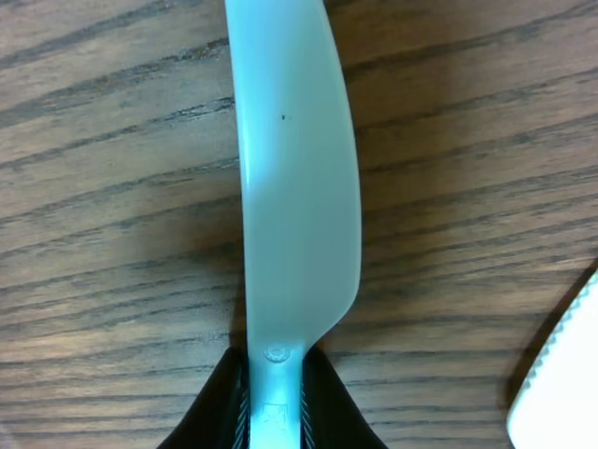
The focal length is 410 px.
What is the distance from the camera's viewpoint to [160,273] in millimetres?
86

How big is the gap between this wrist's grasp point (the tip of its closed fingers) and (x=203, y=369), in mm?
17

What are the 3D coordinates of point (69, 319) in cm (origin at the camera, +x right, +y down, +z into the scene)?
(-5.4, 2.2, 9.2)

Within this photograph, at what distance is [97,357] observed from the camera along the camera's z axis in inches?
3.79

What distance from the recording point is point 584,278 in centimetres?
8.7

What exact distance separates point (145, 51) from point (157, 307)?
5.4 cm

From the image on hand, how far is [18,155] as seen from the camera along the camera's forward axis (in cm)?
7.5

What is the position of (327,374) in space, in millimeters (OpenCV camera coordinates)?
(5, 28, 77)

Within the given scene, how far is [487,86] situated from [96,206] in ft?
0.252

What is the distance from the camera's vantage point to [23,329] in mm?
93

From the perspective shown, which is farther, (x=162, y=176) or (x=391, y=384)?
(x=391, y=384)

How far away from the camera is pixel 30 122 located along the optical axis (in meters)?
0.073

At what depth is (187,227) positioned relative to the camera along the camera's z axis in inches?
3.22

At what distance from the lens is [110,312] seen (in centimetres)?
9.1

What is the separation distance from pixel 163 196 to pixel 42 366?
0.193 feet

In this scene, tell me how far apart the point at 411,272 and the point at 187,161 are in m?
0.051

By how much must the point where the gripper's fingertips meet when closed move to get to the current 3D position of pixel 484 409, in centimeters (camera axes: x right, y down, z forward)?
(5.2, 1.1, 0.8)

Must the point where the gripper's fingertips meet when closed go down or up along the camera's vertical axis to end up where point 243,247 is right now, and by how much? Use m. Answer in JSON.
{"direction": "up", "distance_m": 0.030}

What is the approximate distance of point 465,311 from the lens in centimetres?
9.0

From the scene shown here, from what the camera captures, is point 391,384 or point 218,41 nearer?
point 218,41

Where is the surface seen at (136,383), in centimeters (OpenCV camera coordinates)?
(-4.1, 4.0, 10.0)

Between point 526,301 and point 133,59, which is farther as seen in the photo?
point 526,301

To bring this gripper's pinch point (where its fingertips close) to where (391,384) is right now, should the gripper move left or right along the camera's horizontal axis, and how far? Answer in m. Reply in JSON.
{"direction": "right", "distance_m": 0.029}

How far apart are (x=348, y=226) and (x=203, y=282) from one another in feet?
0.111
